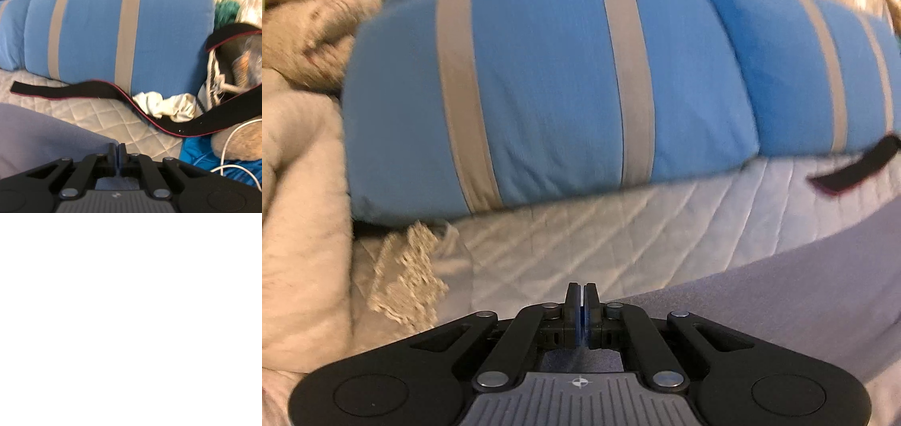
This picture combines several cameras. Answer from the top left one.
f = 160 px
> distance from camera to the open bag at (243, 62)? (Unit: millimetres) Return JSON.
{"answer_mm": 248}
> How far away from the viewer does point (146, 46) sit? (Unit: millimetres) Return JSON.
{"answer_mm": 334}
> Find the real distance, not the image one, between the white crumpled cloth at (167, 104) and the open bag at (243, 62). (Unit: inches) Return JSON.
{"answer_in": 7.6}
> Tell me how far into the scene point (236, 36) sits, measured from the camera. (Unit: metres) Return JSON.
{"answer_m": 0.228}
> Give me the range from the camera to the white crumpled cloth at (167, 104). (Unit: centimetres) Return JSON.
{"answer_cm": 32.9}
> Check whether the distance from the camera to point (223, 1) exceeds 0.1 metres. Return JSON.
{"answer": true}
